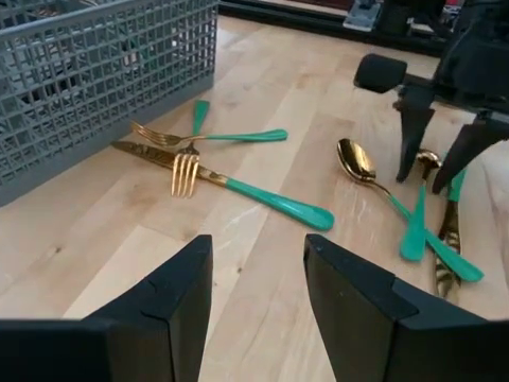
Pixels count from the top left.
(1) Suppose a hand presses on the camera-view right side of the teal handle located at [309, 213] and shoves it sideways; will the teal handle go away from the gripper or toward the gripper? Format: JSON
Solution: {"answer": "toward the gripper"}
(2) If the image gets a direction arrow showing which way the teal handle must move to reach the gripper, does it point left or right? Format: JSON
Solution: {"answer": "left"}
